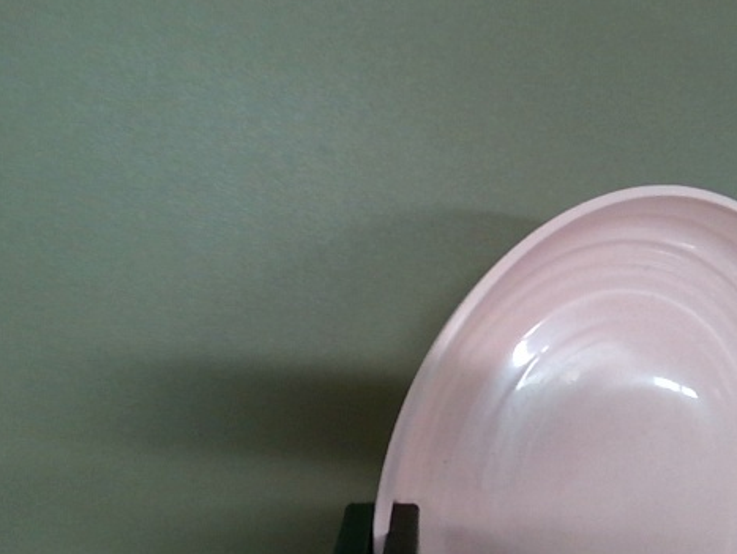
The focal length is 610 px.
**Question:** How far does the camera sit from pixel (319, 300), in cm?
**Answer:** I'd say 22.3 cm.

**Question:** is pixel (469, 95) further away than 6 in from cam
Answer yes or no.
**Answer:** Yes

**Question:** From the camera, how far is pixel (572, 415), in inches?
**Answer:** It's 7.8 in away.

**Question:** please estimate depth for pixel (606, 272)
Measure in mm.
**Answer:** Estimated at 194 mm.

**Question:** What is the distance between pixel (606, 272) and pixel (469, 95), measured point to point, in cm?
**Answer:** 8.3 cm

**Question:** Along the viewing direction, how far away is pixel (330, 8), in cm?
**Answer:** That's 22.2 cm.

